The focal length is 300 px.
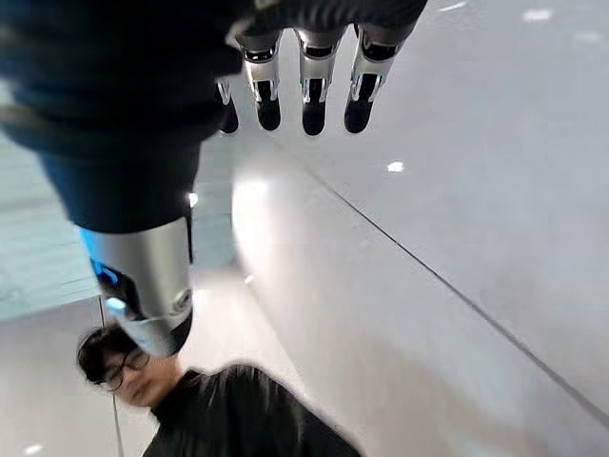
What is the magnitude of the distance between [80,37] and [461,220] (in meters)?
0.634

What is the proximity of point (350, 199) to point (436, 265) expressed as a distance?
27.1 centimetres

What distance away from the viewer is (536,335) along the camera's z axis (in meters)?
0.517

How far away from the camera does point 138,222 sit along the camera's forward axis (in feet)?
0.206

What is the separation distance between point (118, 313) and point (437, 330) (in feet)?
2.335

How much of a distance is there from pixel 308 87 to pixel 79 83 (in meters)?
0.164

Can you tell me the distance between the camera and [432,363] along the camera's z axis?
2.286 ft

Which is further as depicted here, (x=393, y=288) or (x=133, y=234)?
(x=393, y=288)

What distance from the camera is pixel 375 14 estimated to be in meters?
0.076

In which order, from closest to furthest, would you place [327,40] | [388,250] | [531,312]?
[327,40] → [531,312] → [388,250]

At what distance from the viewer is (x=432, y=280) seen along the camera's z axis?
64.7cm

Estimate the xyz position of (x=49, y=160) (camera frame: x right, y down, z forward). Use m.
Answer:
(-0.041, -0.014, 0.051)

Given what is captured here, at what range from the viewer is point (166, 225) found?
0.219 feet

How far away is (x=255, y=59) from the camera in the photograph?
159 millimetres

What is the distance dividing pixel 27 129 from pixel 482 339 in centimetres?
71.1

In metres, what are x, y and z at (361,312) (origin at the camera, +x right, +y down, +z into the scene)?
(0.194, 0.191, 0.839)

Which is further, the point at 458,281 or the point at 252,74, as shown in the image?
the point at 458,281

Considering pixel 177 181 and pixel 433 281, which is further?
pixel 433 281

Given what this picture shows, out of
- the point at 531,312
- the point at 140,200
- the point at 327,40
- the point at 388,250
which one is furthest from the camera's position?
the point at 388,250

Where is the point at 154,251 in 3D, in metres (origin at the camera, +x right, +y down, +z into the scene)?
(-0.032, 0.002, 0.069)

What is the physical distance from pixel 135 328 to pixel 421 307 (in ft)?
2.295

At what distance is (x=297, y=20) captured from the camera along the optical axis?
2.55 inches

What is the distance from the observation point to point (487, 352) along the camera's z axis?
0.587 metres
